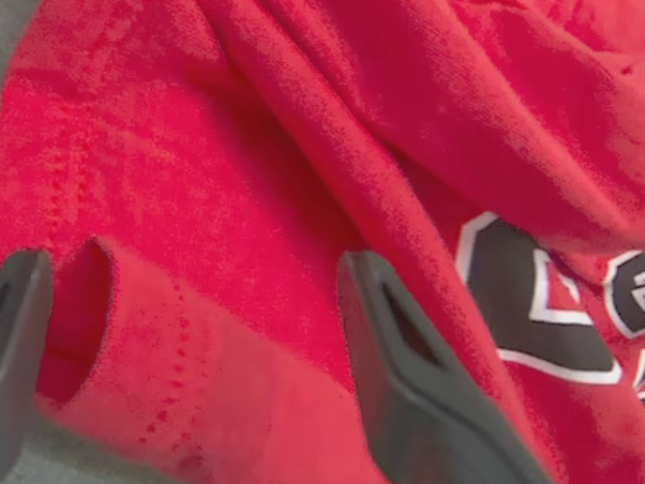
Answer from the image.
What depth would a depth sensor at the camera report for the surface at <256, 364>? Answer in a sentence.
The distance between the lens and the surface at <256, 364> is 0.125 metres.
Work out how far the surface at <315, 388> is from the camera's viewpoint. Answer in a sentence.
Looking through the camera, the surface at <315, 388> is about 0.140 metres away.
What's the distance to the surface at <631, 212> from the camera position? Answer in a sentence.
The camera depth at the surface at <631, 212> is 0.145 metres.
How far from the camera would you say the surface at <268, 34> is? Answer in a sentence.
Seen from the camera, the surface at <268, 34> lies at a depth of 0.118 metres.
